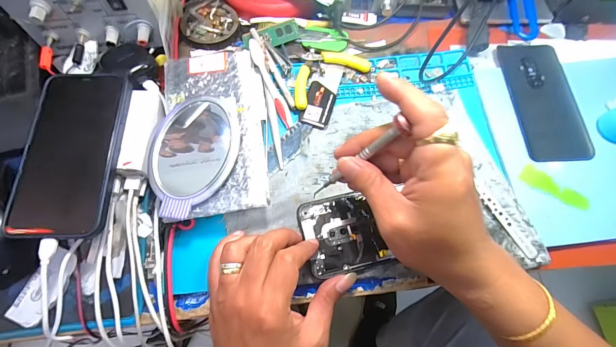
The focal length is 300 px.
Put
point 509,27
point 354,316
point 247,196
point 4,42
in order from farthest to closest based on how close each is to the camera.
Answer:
point 354,316 > point 509,27 > point 4,42 > point 247,196

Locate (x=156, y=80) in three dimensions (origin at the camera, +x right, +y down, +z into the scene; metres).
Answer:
(-0.168, -0.103, 0.336)

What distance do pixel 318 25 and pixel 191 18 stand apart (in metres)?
0.161

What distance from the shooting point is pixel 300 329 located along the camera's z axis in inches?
9.66

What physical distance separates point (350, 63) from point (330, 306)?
0.870 ft

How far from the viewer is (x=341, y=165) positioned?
0.230 metres

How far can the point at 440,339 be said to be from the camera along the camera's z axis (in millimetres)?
530

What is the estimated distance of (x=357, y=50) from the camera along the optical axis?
1.239 feet

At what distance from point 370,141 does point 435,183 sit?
0.198 feet

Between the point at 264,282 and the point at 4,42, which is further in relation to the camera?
the point at 4,42

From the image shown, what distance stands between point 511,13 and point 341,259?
37.8 cm

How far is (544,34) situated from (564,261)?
132.0 centimetres

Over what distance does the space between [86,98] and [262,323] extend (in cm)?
26.5

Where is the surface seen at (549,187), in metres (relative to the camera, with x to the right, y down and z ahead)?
(0.249, 0.014, 0.312)

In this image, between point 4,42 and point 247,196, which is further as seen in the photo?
point 4,42

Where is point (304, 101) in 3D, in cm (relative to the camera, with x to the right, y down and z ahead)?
(-0.4, -7.9, 33.5)

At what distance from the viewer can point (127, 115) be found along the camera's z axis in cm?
30.0

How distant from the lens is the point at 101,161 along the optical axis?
27.0 cm

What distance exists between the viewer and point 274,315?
0.737 ft

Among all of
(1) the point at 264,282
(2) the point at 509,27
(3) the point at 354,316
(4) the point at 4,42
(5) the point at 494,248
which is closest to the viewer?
(5) the point at 494,248

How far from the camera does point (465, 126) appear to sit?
338mm

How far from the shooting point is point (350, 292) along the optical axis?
0.286 m

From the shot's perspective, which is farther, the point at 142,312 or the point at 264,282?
the point at 142,312
